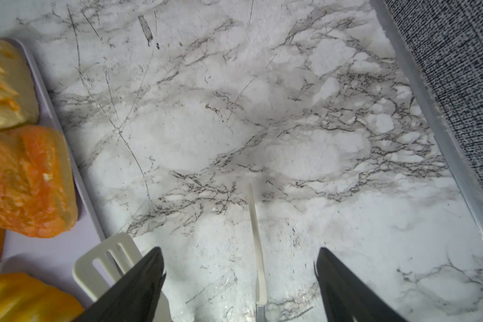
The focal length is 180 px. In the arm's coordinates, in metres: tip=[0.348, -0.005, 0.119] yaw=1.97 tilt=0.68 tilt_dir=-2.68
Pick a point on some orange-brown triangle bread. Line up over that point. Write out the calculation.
Orange-brown triangle bread: at (32, 186)
Spot straight below the gripper: (244, 227)
Gap right in the image ≈ -0.207 m
Gap up in the image ≈ 0.040 m
Image right, in the arm's axes = (cos(yaw), sin(yaw)) = (cos(1.97), sin(1.97)) = (-0.389, 0.921)
Image up, in the arm's axes = (-sin(yaw), cos(yaw)) = (-0.921, -0.389)
Move = gap right · image right + gap up · image up = -0.207 · (-0.389, 0.921) + 0.040 · (-0.921, -0.389) = (0.044, -0.206) m
New position = tip + move = (0.348, -0.005) + (0.044, -0.206) = (0.392, -0.211) m
Length of the move = √(0.044² + (-0.206)²) = 0.211 m
Lined up before moving (within 0.02 m)? 0.211 ≥ 0.02, so no
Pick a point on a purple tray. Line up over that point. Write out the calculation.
Purple tray: at (44, 258)
Spot straight below the gripper: (244, 227)
Gap right in the image ≈ -0.219 m
Gap up in the image ≈ -0.031 m
Image right, in the arm's axes = (cos(yaw), sin(yaw)) = (cos(1.97), sin(1.97)) = (-0.389, 0.921)
Image up, in the arm's axes = (-sin(yaw), cos(yaw)) = (-0.921, -0.389)
Move = gap right · image right + gap up · image up = -0.219 · (-0.389, 0.921) + (-0.031) · (-0.921, -0.389) = (0.114, -0.190) m
New position = tip + move = (0.348, -0.005) + (0.114, -0.190) = (0.462, -0.195) m
Length of the move = √(0.114² + (-0.190)²) = 0.222 m
Lined up before moving (within 0.02 m)? 0.222 ≥ 0.02, so no
